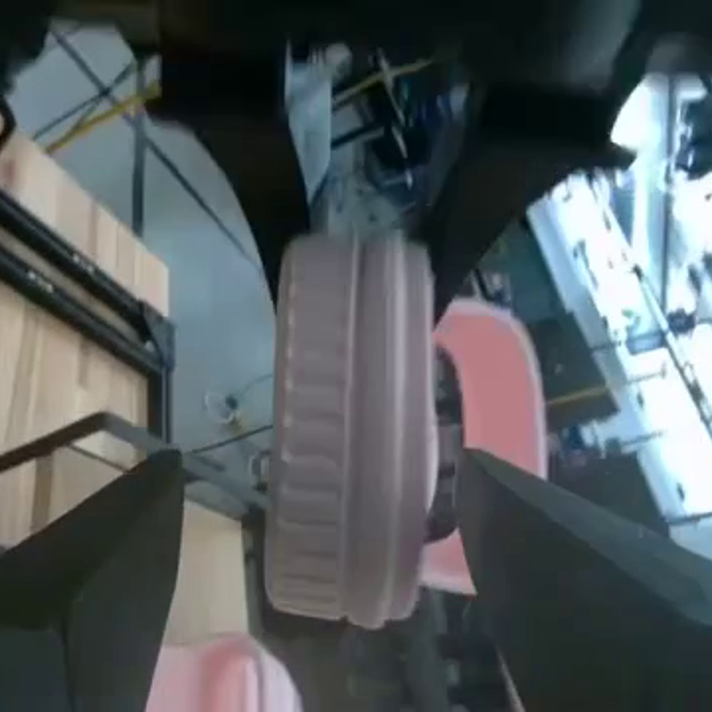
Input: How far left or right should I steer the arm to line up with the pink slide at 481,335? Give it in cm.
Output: right: 5.8 cm
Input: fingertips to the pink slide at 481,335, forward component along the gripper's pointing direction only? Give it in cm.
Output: 10.3 cm
